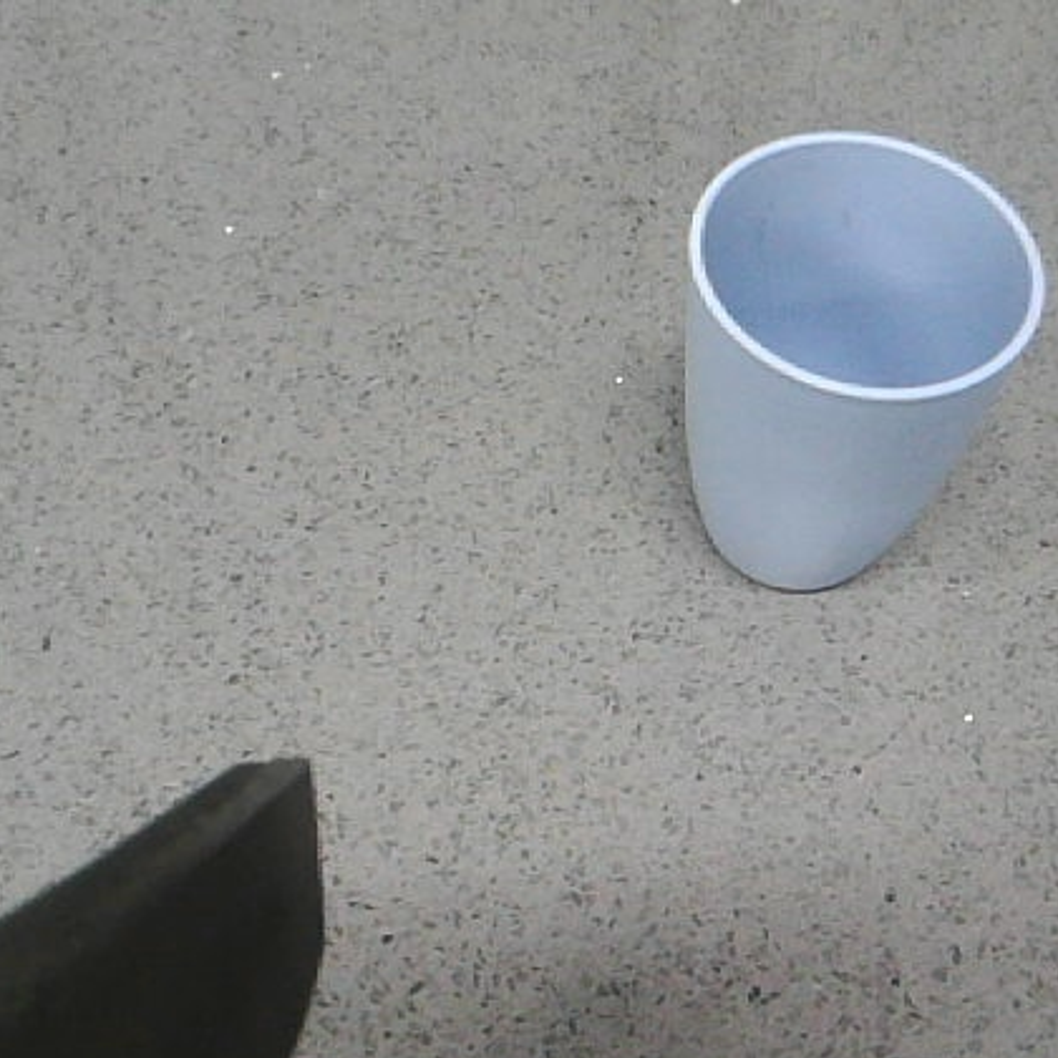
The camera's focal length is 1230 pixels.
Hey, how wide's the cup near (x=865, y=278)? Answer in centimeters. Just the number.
7.2

